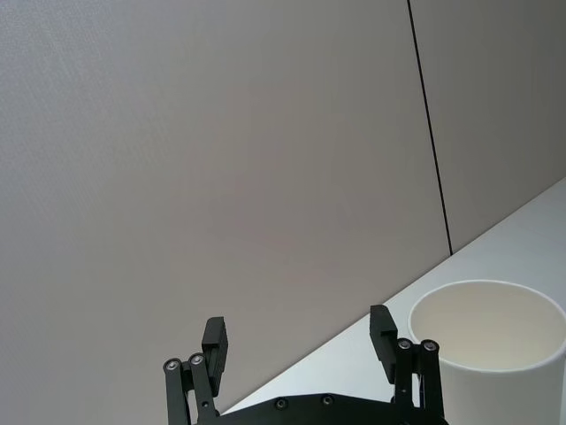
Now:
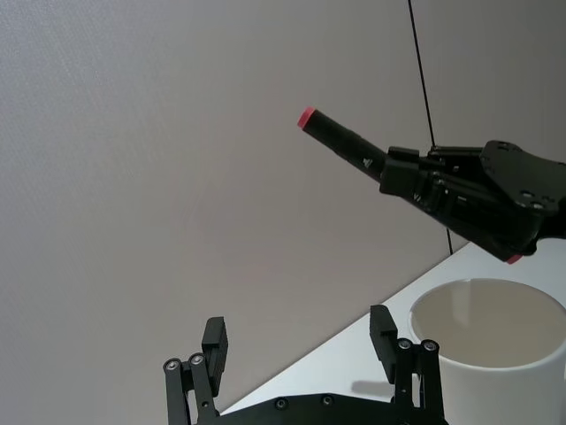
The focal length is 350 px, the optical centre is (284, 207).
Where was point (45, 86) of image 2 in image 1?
[45, 88]
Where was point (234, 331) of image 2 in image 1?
[235, 332]
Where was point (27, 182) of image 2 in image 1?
[28, 185]
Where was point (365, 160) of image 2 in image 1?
moved
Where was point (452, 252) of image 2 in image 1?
[452, 253]
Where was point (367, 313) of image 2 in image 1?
[368, 313]
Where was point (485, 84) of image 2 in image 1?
[486, 84]
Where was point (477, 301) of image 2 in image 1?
[477, 302]
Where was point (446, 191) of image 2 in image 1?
moved
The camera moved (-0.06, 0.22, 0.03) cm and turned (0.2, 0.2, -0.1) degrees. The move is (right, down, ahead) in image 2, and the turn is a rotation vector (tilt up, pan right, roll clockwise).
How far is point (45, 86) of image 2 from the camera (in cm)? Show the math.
In image 1: (45, 88)
Lens distortion: small
Corrected for the turn = (45, 88) rotated by (-0.2, -0.2, 0.1) degrees = (44, 89)
Parallax in y = 89 - 86 = 3 px, too small to triangulate
Depth ≈ 24.9 cm
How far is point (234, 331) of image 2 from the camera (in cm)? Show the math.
In image 1: (235, 332)
Lens distortion: small
Corrected for the turn = (235, 332) rotated by (-0.2, -0.2, 0.1) degrees = (233, 333)
Parallax in y = 333 - 331 = 2 px, too small to triangulate
Depth ≈ 35.0 cm
